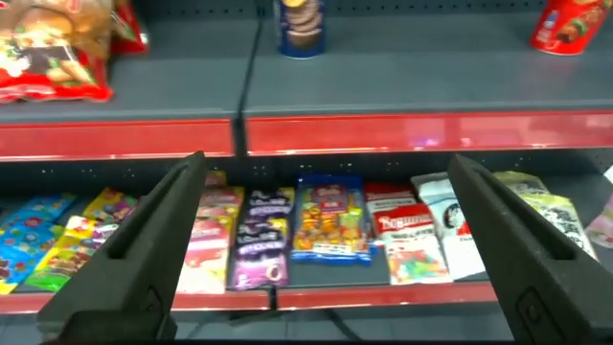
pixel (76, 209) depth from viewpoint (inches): 30
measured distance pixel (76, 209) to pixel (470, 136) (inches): 34
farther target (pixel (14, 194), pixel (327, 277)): pixel (14, 194)
